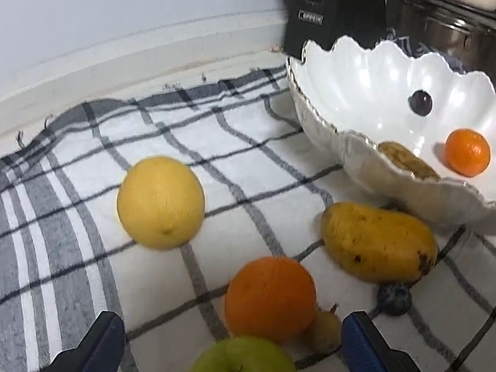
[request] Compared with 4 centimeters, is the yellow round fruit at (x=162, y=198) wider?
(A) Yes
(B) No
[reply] A
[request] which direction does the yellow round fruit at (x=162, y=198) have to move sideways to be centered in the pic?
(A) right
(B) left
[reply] A
